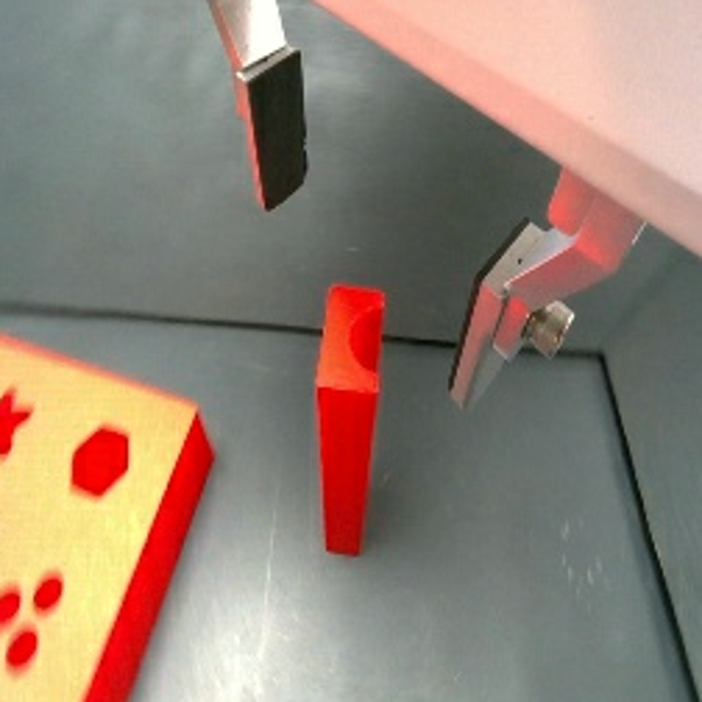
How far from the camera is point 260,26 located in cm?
11.8

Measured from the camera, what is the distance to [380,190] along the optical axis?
33.2cm

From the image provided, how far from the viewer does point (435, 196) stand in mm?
332

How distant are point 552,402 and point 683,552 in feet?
0.347

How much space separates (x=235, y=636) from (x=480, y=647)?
147 mm

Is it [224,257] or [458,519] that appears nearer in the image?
[458,519]

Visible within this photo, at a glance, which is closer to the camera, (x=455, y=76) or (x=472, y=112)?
(x=455, y=76)

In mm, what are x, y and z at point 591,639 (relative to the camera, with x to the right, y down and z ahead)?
(147, 132, 263)

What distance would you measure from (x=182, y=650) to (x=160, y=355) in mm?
169

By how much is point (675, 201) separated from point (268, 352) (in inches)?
12.23

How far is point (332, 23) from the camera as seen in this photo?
1.031ft

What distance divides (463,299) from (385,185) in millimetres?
91

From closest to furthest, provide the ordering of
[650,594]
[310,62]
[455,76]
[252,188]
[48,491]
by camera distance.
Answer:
[455,76]
[48,491]
[650,594]
[310,62]
[252,188]

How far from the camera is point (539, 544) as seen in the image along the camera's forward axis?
28.8 centimetres

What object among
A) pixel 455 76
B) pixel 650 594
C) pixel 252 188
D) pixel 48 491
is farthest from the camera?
pixel 252 188

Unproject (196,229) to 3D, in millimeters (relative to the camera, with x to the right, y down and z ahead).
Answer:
(-123, -72, 343)

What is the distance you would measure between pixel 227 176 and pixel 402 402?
0.618 feet

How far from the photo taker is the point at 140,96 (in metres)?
0.327

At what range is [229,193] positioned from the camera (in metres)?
0.337

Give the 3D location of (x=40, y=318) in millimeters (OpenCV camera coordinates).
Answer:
(-262, -20, 360)

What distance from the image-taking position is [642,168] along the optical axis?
2.46 inches

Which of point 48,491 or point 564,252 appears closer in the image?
point 564,252

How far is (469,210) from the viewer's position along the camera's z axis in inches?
13.10
